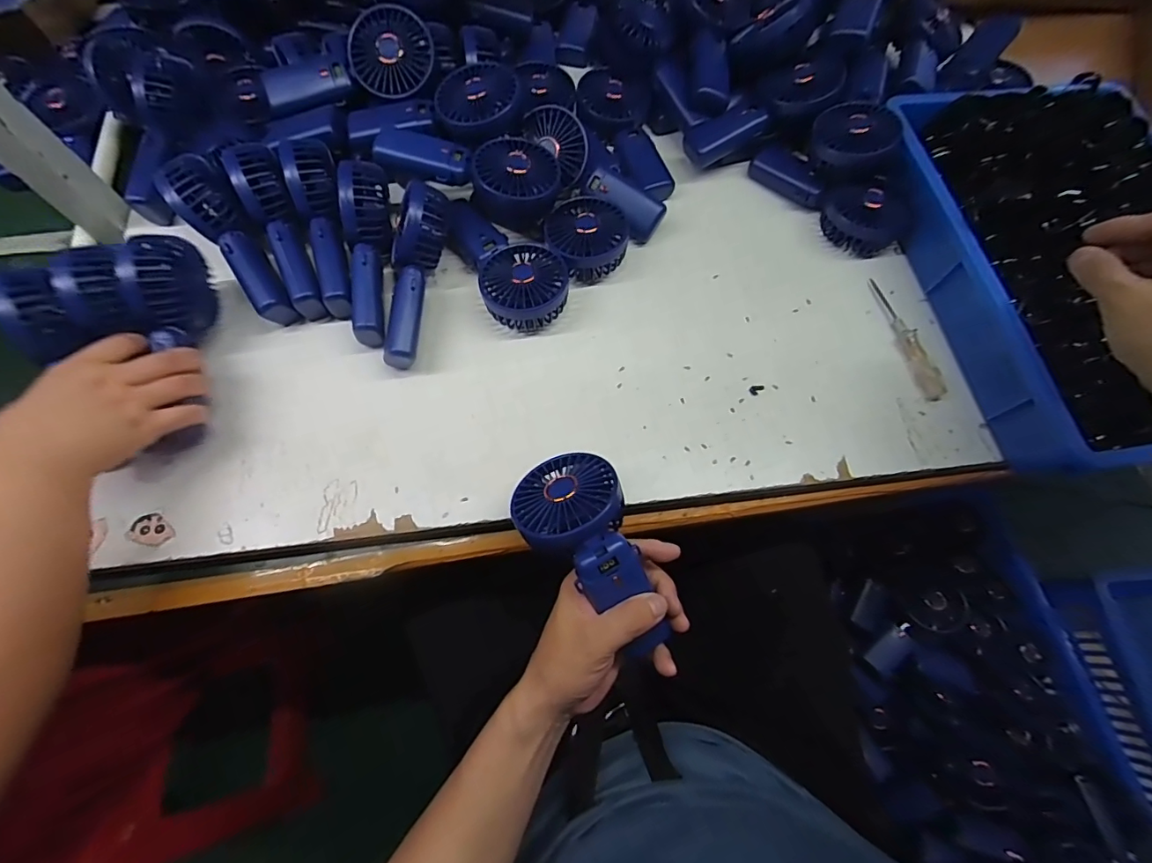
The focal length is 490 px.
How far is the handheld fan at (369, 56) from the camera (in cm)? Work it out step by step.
Edge pixels: (260, 76), (435, 52)
True span parallel to the image plane: about 18.4 cm
Span in pixels = sqrt((435 - 260)^2 + (76 - 52)^2) = 177 px
Distance = focal length * true span / span in pixels = 490 * 18.4 / 177 = 50.9 cm
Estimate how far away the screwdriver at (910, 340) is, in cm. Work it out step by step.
Edge pixels: (871, 278), (933, 401)
True span parallel to the image plane: about 14.1 cm
Span in pixels = sqrt((933 - 871)^2 + (401 - 278)^2) = 138 px
Distance = focal length * true span / span in pixels = 490 * 14.1 / 138 = 50.1 cm
